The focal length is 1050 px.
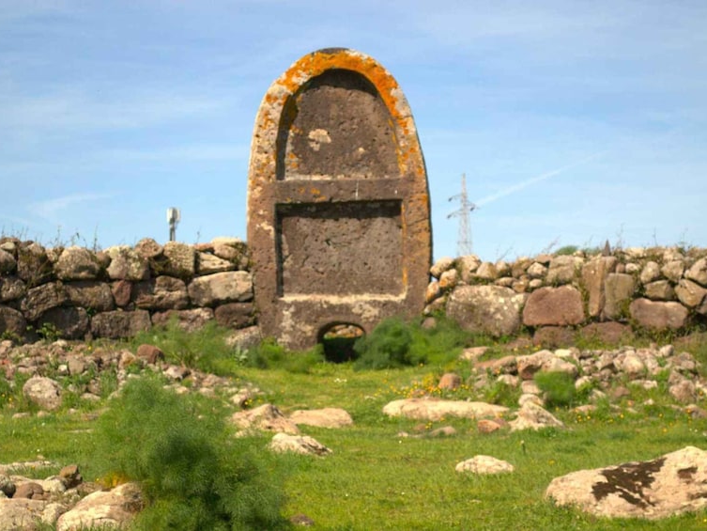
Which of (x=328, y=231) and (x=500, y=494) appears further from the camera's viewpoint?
(x=328, y=231)

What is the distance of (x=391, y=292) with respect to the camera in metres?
15.8

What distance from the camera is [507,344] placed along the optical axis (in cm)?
1439

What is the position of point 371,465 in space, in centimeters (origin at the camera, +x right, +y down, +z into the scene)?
(14, 152, 795)

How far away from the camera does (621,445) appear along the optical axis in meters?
8.92

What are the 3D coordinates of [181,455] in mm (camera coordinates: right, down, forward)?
(-911, 1006, 5536)

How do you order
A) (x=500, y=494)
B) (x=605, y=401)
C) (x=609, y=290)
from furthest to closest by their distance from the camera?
(x=609, y=290) > (x=605, y=401) > (x=500, y=494)

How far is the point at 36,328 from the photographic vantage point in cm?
1425

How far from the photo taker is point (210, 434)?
5.71m

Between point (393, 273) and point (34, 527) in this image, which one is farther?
point (393, 273)

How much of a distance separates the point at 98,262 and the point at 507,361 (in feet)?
20.3

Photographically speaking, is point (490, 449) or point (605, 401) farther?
point (605, 401)

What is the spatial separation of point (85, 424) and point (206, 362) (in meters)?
3.15

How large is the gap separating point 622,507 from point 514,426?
3626mm

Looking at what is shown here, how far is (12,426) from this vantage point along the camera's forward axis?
966cm

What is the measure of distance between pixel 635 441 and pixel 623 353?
283 centimetres

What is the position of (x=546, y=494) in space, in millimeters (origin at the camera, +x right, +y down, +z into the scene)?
(1200, 1421, 6503)

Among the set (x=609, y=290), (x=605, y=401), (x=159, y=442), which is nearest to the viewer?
(x=159, y=442)

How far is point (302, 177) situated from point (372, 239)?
1.43m

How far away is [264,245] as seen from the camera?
15688 mm

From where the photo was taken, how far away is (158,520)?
544cm

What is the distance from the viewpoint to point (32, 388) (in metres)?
11.1

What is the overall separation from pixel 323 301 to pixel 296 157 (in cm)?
228
